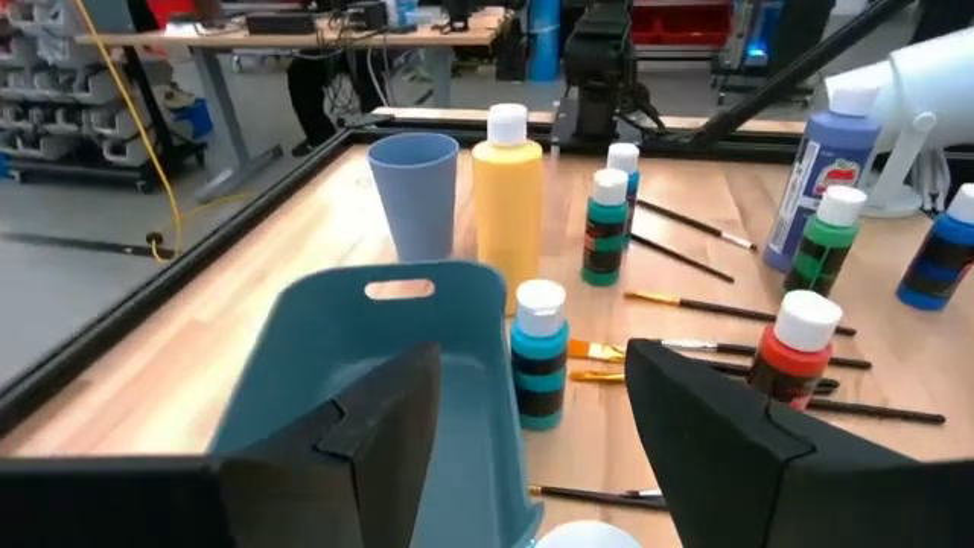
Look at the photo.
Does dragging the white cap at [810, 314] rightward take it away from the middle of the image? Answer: Yes.
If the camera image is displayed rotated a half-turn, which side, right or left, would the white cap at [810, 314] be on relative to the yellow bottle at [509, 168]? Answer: Left.
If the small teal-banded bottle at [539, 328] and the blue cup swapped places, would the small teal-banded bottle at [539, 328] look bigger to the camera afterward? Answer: No.
